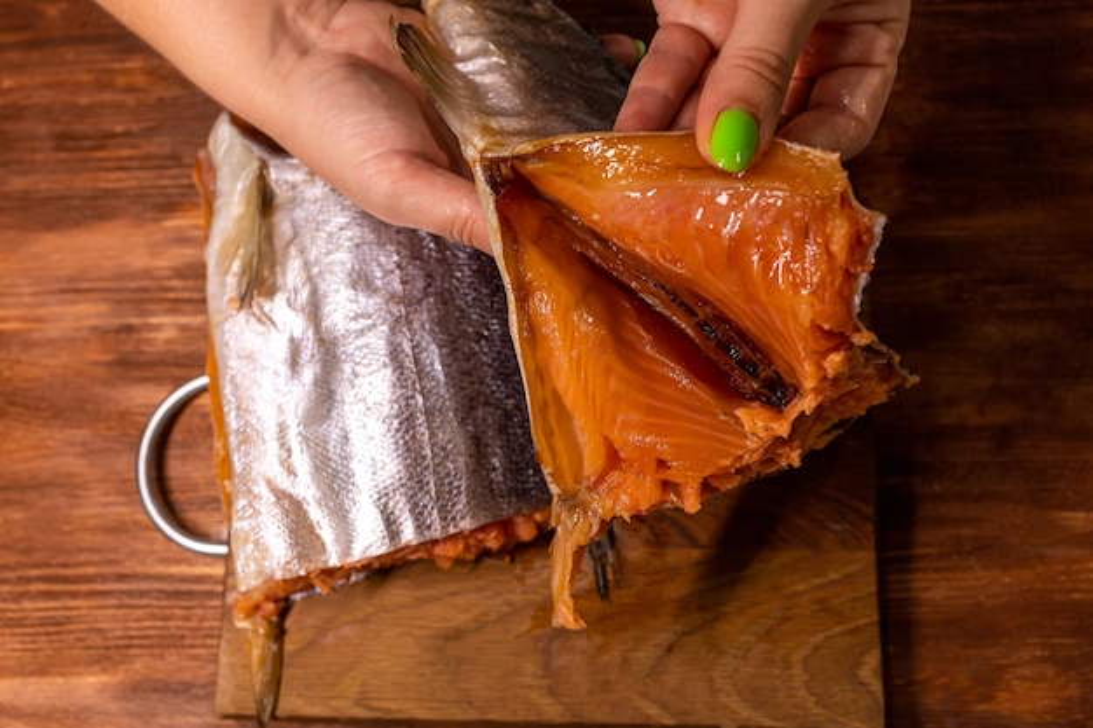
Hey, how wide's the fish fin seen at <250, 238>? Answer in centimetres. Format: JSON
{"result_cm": 1.4}

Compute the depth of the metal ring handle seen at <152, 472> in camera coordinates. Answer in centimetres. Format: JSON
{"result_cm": 55.9}

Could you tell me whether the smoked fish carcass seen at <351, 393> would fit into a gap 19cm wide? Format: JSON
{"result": true}

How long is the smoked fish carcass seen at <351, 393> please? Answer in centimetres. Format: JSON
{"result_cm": 13.6}

